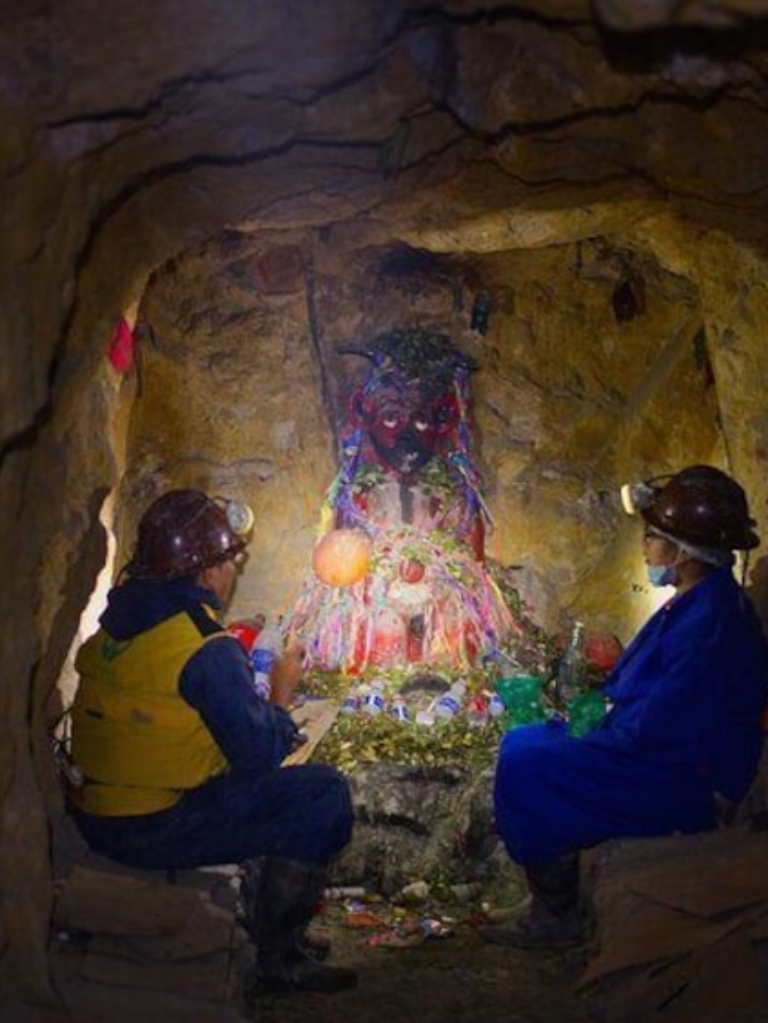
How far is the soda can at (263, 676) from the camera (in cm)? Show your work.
Opposite edges: (267, 648), (261, 695)
Actual size: about 25.8 cm
Size in the image = sqrt((267 - 261)^2 + (695 - 648)^2) = 47 px
Focal length: about 1090 px
Distance = focal length * actual size / size in the image = 1090 * 25.8 / 47 = 598.3 cm
